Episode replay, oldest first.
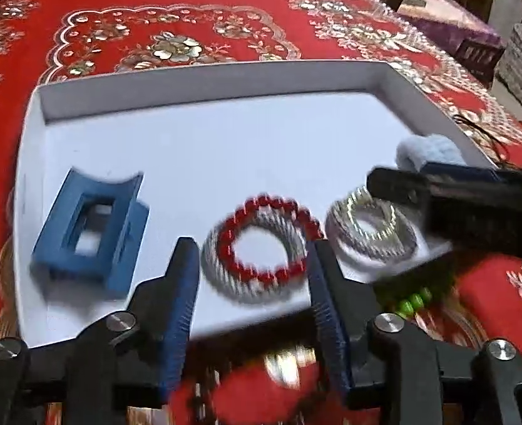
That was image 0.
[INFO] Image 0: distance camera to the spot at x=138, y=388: 7 cm
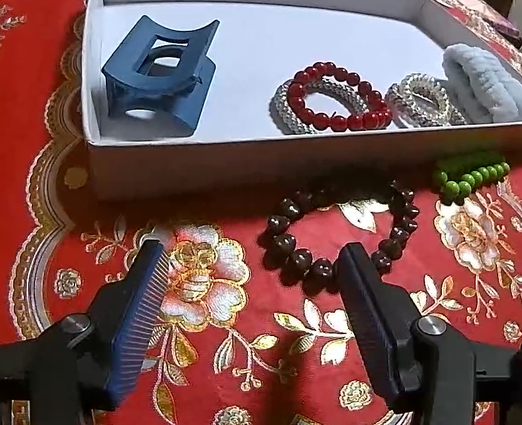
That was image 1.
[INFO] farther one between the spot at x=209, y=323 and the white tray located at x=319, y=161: the white tray located at x=319, y=161
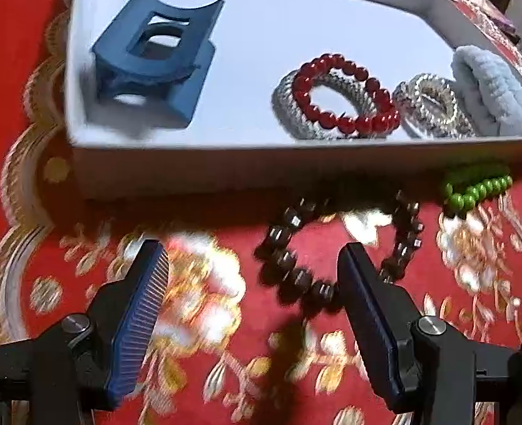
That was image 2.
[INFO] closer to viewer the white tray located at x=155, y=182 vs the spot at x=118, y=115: the white tray located at x=155, y=182
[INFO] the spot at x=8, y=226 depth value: 12 cm
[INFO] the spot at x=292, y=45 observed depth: 23 cm
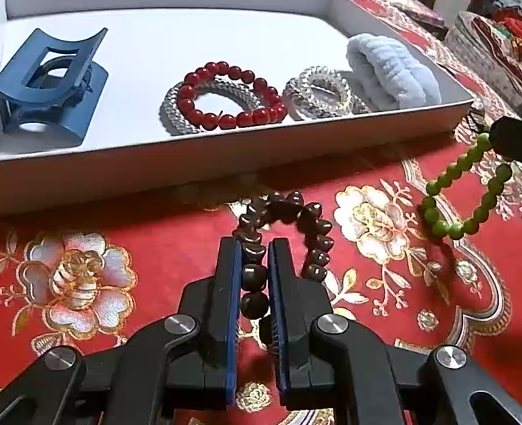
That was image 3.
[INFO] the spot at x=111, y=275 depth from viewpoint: 14 cm
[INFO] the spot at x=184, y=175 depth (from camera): 17 cm
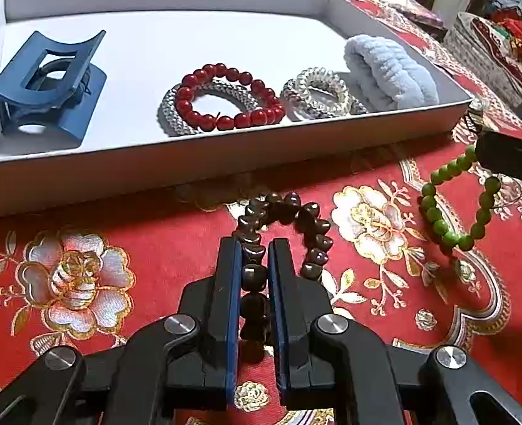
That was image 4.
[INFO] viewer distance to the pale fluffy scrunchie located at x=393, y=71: 26 cm
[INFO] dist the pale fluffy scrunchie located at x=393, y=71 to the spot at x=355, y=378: 25 cm
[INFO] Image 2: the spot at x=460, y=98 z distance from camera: 26 cm
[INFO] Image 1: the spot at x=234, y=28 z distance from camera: 27 cm
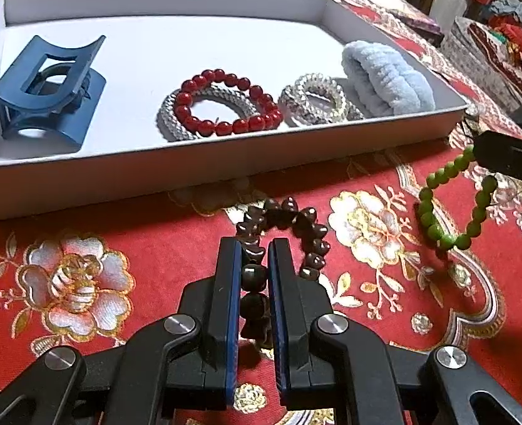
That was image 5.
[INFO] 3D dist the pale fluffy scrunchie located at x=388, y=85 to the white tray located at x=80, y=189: 22 cm
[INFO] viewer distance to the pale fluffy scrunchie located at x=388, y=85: 26 cm
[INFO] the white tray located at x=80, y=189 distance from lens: 15 cm
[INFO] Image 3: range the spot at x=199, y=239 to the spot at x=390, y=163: 14 cm
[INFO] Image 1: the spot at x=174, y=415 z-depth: 11 cm
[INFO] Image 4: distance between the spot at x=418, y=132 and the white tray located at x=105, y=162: 22 cm
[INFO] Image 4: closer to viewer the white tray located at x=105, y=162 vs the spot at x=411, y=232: the white tray located at x=105, y=162
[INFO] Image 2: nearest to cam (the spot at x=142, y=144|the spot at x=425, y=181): the spot at x=142, y=144
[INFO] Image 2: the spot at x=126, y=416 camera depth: 10 cm
